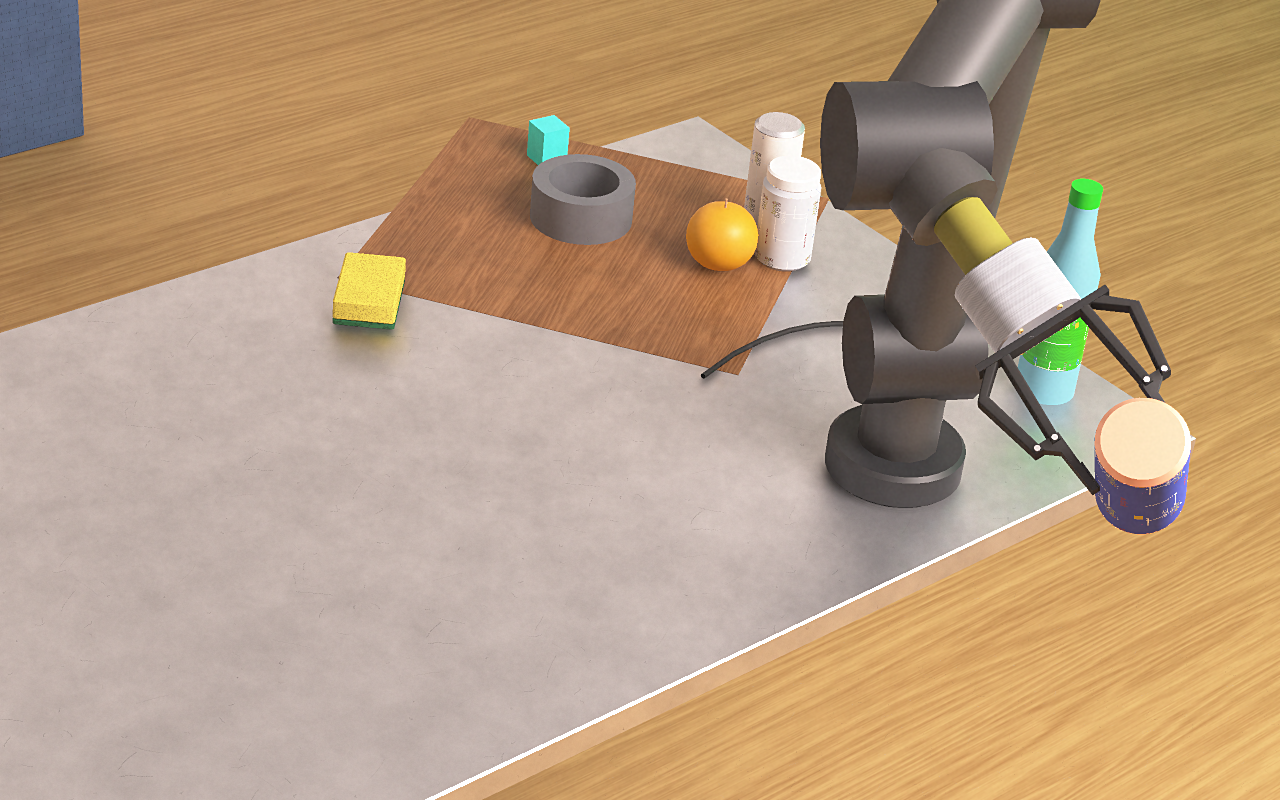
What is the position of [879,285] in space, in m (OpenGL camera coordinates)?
(0.252, 0.120, -2.625)

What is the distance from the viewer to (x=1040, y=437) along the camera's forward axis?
2.417 metres

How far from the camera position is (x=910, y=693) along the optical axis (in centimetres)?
335.8

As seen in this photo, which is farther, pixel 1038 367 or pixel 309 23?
pixel 309 23

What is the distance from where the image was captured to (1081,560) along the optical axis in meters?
3.636

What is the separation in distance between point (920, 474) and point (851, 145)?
0.501 meters

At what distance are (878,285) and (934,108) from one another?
758 millimetres

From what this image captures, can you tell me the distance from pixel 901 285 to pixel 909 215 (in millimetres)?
323

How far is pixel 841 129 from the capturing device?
1893mm

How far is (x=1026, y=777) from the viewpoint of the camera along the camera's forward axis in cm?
324.0

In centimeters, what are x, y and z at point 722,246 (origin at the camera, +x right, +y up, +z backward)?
(8.5, 15.9, -257.6)

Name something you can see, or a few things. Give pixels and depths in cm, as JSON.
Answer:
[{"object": "jar", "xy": [788, 213], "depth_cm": 258.4}]

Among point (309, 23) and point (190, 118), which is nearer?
point (190, 118)

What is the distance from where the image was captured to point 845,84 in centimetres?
188.2

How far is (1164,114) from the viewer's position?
4.846 metres

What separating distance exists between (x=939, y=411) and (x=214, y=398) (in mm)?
679

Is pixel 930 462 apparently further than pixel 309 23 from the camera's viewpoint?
No

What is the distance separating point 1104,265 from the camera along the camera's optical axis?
4.346m
